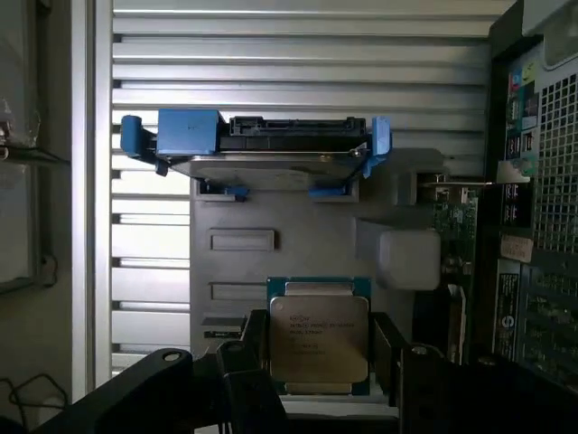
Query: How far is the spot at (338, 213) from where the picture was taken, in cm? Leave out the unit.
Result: 30.5
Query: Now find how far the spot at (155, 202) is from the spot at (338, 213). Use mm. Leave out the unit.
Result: 162
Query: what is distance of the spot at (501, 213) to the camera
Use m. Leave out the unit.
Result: 0.288
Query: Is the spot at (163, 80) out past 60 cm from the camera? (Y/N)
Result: N.
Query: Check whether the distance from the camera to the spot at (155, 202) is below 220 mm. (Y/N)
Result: N.
